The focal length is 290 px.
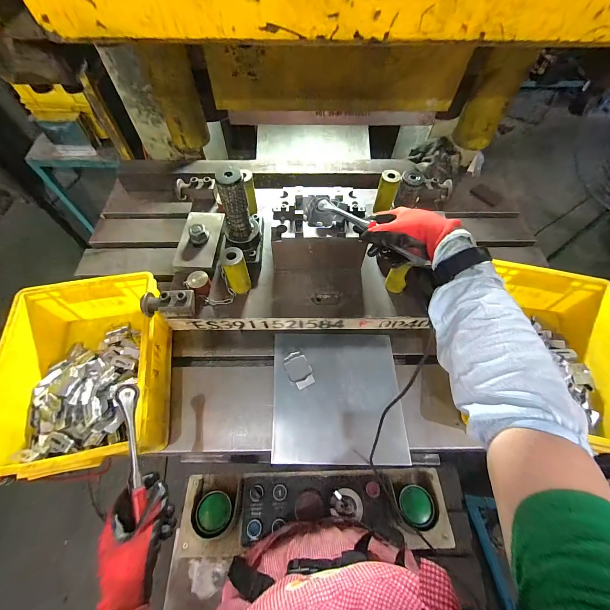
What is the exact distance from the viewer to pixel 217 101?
290 millimetres

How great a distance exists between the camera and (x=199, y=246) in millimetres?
605

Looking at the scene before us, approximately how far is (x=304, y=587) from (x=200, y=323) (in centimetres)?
42.9

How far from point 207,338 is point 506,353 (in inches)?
22.21

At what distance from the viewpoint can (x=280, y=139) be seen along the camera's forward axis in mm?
1154

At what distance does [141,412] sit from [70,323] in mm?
369

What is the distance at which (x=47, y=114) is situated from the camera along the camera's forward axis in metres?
1.079

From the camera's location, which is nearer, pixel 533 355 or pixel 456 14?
pixel 456 14

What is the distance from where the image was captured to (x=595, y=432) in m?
0.553

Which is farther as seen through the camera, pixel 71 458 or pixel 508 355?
pixel 71 458

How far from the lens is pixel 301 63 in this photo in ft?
0.848

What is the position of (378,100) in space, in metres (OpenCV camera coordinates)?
(0.073, -0.205, 0.290)

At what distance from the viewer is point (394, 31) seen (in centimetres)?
10.9

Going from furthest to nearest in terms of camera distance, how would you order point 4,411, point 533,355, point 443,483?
point 443,483, point 4,411, point 533,355

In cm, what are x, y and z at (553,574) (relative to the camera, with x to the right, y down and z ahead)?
(16.2, 17.6, 18.9)

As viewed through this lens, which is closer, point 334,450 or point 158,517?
point 158,517

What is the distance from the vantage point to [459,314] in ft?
1.124

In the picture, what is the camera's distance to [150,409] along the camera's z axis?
1.775 feet

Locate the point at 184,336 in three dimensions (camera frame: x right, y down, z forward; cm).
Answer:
(-27.5, 7.1, 65.8)

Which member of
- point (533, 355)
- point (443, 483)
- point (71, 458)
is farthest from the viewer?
point (443, 483)

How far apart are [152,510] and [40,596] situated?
5.750 feet

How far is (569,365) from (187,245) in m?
0.802

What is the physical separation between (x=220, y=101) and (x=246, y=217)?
273 mm
